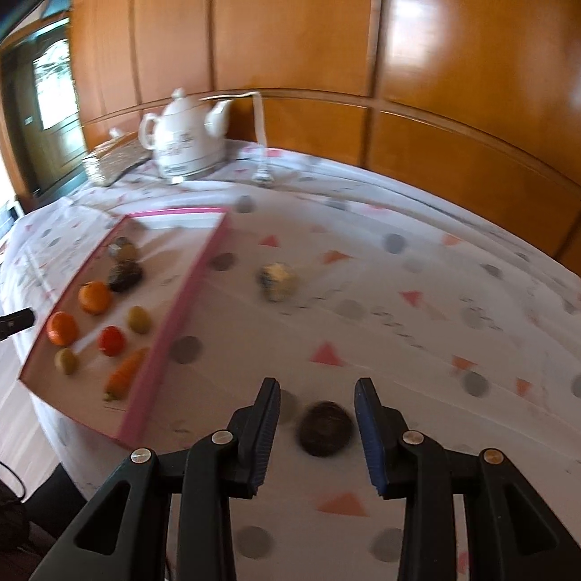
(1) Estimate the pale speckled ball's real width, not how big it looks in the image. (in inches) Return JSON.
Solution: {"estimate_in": 1.5}
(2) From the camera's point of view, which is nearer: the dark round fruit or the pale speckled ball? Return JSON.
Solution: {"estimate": "dark round fruit"}
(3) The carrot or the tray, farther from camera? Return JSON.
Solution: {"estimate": "tray"}
